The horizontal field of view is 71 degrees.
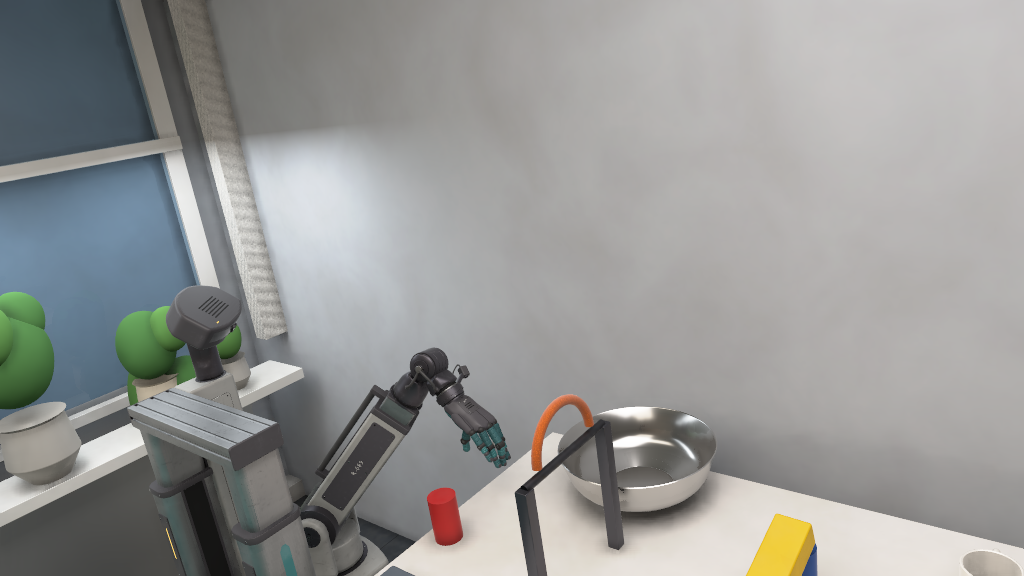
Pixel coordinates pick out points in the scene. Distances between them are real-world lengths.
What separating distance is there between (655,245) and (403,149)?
0.853 metres

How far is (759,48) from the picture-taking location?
143.6cm

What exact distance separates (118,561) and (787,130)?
8.311 ft

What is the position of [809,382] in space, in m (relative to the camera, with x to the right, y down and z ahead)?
(0.658, 0.209, 1.595)

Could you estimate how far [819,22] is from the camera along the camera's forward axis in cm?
135.5

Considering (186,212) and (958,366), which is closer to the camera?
(958,366)

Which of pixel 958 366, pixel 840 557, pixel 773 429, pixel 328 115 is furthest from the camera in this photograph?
pixel 328 115

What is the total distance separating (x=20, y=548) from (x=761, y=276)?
2360mm

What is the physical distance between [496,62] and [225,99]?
127.1 centimetres

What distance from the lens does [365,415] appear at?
274.5 centimetres

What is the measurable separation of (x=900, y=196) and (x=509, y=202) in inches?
37.66

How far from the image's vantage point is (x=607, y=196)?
1.766 m

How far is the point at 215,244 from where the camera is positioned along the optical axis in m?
2.939

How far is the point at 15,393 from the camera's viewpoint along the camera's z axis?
2.020 metres

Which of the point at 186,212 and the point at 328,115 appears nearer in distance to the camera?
the point at 328,115

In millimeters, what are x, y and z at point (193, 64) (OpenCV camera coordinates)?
(-1115, -783, 2527)

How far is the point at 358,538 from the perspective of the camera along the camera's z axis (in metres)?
1.783

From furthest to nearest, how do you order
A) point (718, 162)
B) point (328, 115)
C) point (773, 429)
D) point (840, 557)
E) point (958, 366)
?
1. point (328, 115)
2. point (773, 429)
3. point (718, 162)
4. point (958, 366)
5. point (840, 557)

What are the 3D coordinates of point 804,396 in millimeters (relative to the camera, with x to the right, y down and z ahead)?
(654, 243, 1613)

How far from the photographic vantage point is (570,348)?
199.7cm

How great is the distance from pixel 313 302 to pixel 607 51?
61.51 inches

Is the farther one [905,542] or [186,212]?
[186,212]

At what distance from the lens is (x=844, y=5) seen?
4.333 ft
